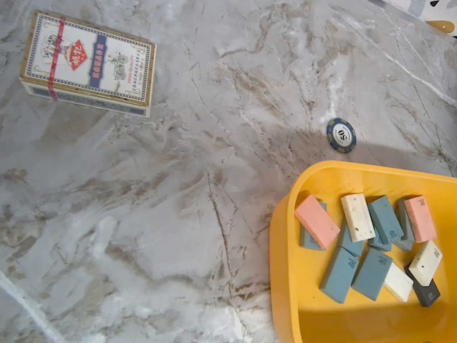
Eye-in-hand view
Question: If this photo were mirrored by mistake, on which side of the poker chip seen at (x=340, y=135) would the card pack appear, left or right?
A) right B) left
Answer: A

Question: For a person standing where the camera is and facing the same way, which hand, left or right, is farther from the poker chip seen at (x=340, y=135)?
A) left B) right
Answer: A

Question: To find the card pack in a copy of this photo rotated 180 degrees, should you look on the right or left?
A) left B) right
Answer: B

